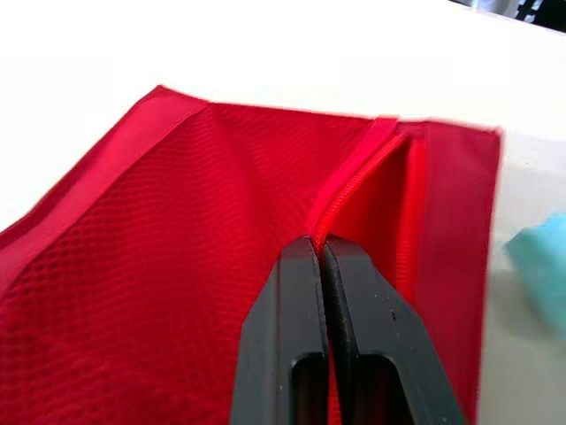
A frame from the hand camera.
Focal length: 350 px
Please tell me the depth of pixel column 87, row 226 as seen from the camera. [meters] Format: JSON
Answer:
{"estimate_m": 0.114}
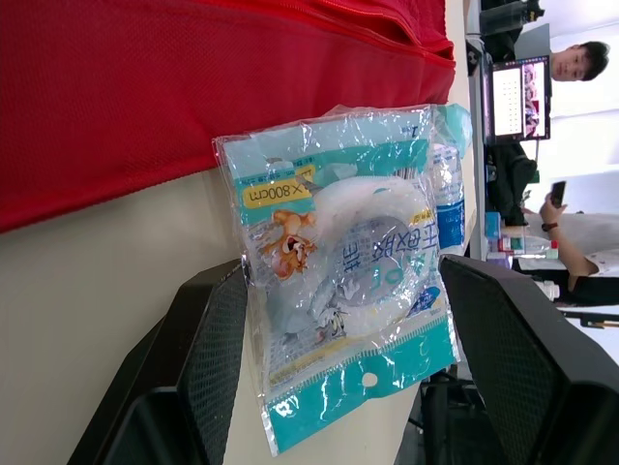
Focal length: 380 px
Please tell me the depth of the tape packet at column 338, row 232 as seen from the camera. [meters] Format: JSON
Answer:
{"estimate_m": 0.114}
